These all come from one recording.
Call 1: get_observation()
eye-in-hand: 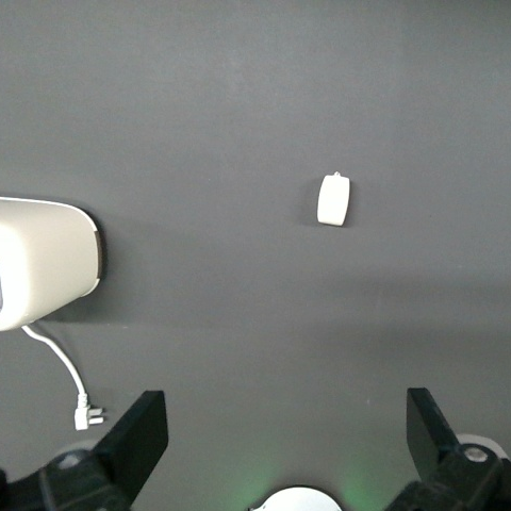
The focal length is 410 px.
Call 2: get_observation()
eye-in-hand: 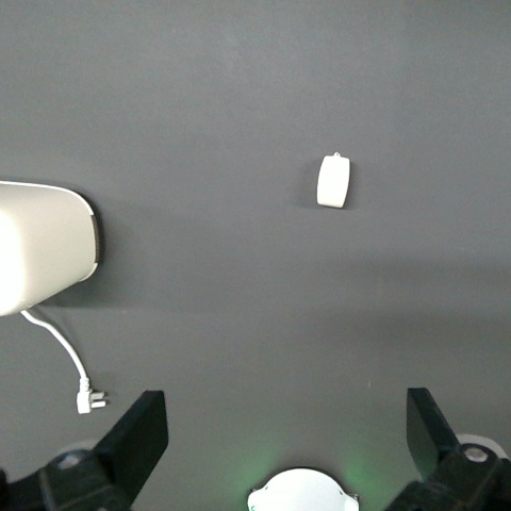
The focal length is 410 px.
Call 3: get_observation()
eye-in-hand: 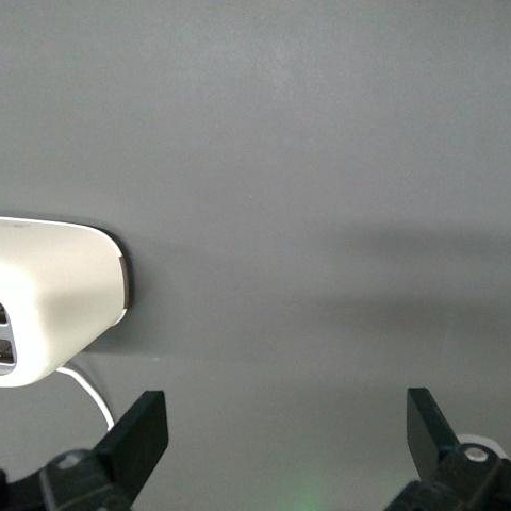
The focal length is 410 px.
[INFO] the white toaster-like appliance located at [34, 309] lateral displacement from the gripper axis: 24.2cm to the left
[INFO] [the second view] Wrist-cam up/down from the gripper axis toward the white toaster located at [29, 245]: up
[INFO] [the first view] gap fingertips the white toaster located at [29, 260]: 41.7cm
